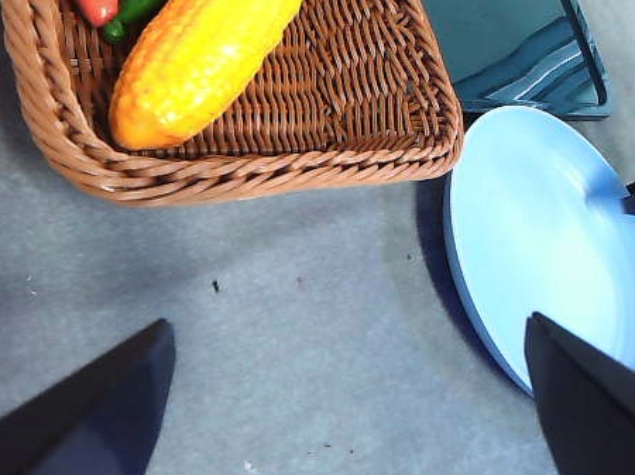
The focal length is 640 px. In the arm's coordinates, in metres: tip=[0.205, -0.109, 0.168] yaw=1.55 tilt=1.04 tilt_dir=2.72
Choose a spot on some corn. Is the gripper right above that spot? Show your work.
Corn: pixel (209, 35)
Going straight down, the gripper lands at: (125, 453)
Gap right in the picture ≈ -0.013 m (measured in the arm's xy plane; from this camera angle, the point appears right of the landing spot)
Gap up in the picture ≈ 0.145 m
Picture right, in the arm's axes = (cos(yaw), sin(yaw)) = (cos(1.55), sin(1.55)) = (0.021, 1.000)
Picture up, in the arm's axes = (-sin(yaw), cos(yaw)) = (-1.000, 0.021)
Move = gap right · picture right + gap up · picture up = -0.013 · (0.021, 1.000) + 0.145 · (-1.000, 0.021) = (-0.145, -0.010) m
Target = tip + move = (0.205, -0.109) + (-0.145, -0.010) = (0.060, -0.119) m
Distance to move = √((-0.145)² + (-0.010)²) = 0.145 m
Lined up (within 0.02 m)? 0.145 ≥ 0.02, so no
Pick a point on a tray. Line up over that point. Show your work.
Tray: pixel (496, 10)
Going straight down, the gripper lands at: (125, 453)
Gap right in the picture ≈ 0.223 m
Gap up in the picture ≈ 0.340 m
Picture right, in the arm's axes = (cos(yaw), sin(yaw)) = (cos(1.55), sin(1.55)) = (0.021, 1.000)
Picture up, in the arm's axes = (-sin(yaw), cos(yaw)) = (-1.000, 0.021)
Move = gap right · picture right + gap up · picture up = 0.223 · (0.021, 1.000) + 0.340 · (-1.000, 0.021) = (-0.335, 0.230) m
Target = tip + move = (0.205, -0.109) + (-0.335, 0.230) = (-0.130, 0.121) m
Distance to move = √((-0.335)² + 0.230²) = 0.406 m
Lined up to begin with (within 0.02 m)? 0.406 ≥ 0.02, so no
